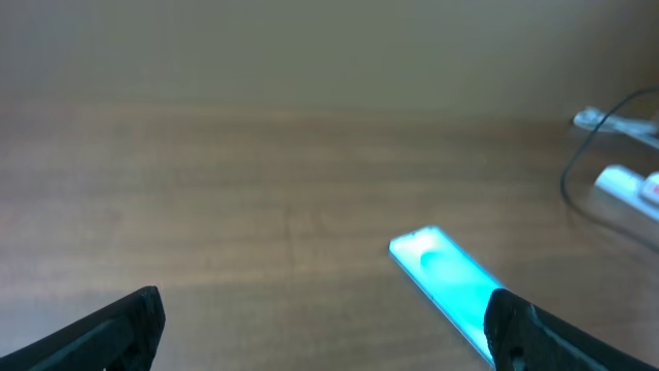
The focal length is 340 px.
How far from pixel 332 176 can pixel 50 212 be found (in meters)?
0.297

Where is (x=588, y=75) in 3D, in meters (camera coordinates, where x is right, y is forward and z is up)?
(0.561, 0.717, 0.240)

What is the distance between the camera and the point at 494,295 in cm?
9.3

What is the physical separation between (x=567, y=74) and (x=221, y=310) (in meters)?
0.811

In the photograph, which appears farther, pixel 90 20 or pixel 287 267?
pixel 90 20

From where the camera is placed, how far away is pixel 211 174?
40.1 centimetres

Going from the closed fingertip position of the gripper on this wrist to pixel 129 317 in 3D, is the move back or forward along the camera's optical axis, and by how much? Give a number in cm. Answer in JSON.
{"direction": "back", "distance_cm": 1.8}

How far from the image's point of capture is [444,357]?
25.1 cm

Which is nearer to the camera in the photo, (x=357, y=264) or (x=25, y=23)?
(x=357, y=264)

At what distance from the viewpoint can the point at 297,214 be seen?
36.4 centimetres

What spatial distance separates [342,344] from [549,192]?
0.410m

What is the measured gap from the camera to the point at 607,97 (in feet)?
2.508

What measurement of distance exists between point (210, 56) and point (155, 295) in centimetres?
51.6

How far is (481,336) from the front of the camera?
10.41 inches

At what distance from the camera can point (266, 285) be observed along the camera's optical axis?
281 millimetres

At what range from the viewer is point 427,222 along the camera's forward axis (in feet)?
1.268

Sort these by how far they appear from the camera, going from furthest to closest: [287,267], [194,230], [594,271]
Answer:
[594,271], [194,230], [287,267]

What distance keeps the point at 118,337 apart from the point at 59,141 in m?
0.453

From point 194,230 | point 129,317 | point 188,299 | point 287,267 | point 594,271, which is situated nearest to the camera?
point 129,317

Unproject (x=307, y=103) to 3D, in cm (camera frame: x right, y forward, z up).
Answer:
(-4.1, 60.8, 15.1)

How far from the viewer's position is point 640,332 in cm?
29.8

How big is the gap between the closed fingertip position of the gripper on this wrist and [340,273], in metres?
0.213

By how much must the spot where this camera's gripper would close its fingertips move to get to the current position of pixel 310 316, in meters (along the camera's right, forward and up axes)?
(-0.015, 0.168, -0.069)

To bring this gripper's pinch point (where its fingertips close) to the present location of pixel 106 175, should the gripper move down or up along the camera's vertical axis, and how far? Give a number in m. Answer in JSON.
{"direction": "up", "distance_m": 0.046}

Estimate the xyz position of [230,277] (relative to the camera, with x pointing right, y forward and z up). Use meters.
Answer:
(-0.085, 0.283, -0.078)

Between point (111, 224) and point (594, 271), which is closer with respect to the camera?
point (111, 224)

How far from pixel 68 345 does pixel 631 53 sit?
99.8 cm
